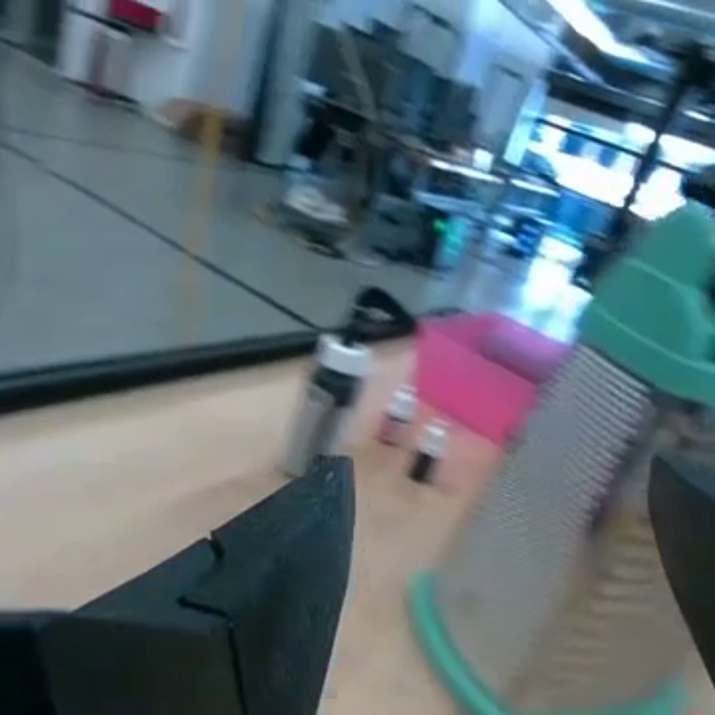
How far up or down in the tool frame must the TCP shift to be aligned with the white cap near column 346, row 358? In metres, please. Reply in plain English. In the gripper frame, the vertical correction needed to align with the white cap near column 346, row 358 is 0.077 metres down.
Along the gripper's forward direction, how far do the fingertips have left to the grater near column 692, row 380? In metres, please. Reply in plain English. The along-axis distance from the fingertips to the grater near column 692, row 380 works out to 0.137 metres.
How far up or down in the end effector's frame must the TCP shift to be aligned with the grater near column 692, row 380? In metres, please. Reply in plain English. For the arm to point straight at the grater near column 692, row 380, its up/down shift in the gripper frame is 0.036 metres down.
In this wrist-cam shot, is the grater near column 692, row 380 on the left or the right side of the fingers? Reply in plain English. The lateral correction needed for the grater near column 692, row 380 is to the right.
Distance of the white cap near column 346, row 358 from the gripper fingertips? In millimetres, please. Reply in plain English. Straight-line range from the fingertips to the white cap near column 346, row 358: 296 millimetres.
